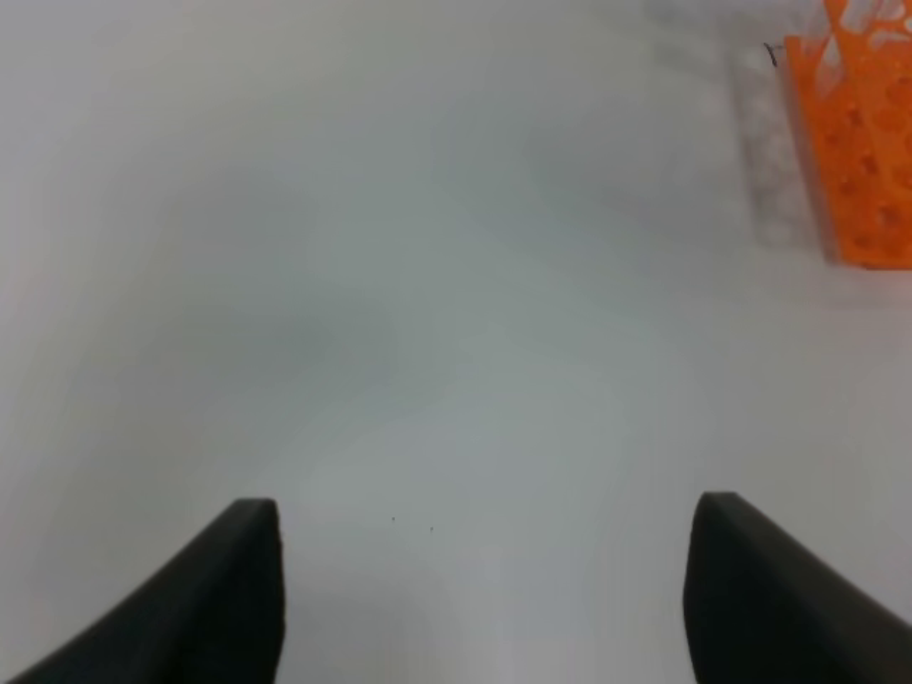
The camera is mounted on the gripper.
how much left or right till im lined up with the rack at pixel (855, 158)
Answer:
Close to 0.203 metres to the right.
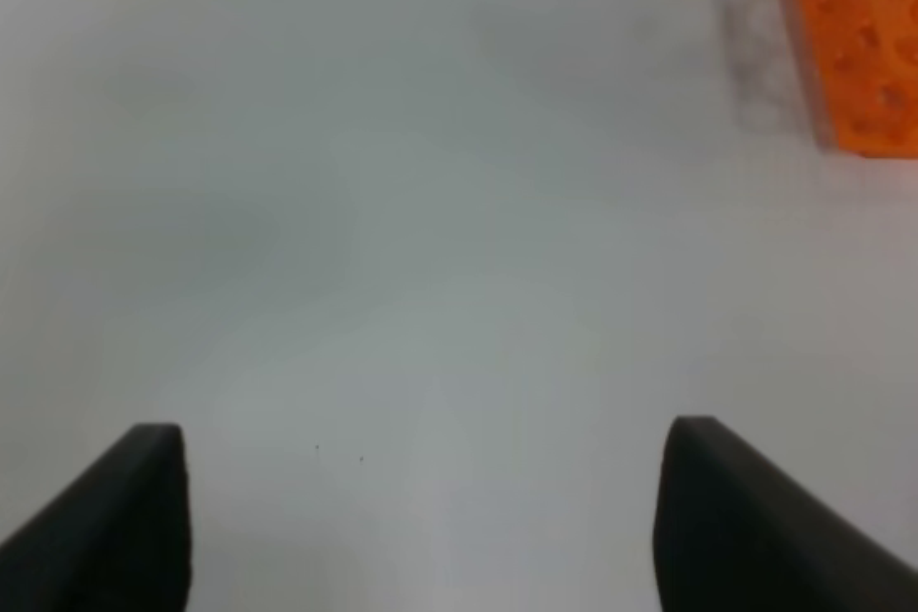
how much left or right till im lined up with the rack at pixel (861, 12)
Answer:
Close to 0.205 metres to the right.
